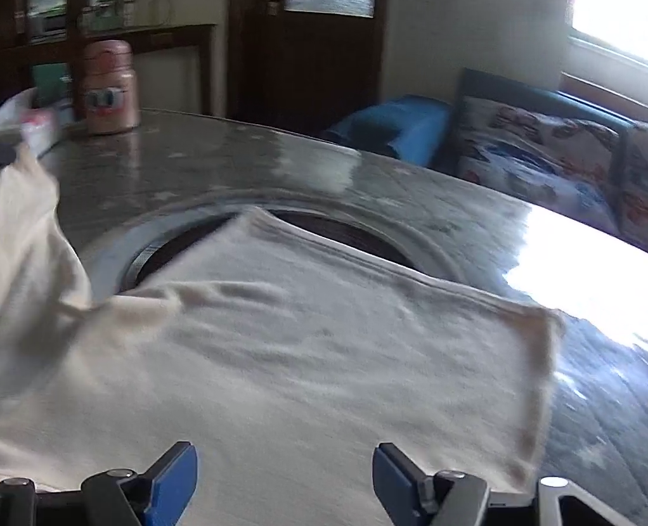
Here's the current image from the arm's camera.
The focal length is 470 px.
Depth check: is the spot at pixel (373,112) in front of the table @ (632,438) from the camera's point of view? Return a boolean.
False
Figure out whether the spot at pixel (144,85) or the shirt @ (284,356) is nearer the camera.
The shirt @ (284,356), I think.
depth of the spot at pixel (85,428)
It's roughly 0.21 m from the lens.
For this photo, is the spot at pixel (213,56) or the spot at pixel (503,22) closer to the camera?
Closer: the spot at pixel (503,22)
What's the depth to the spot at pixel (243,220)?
About 0.41 m from the camera.
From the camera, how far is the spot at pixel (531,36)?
1.68 m, roughly.
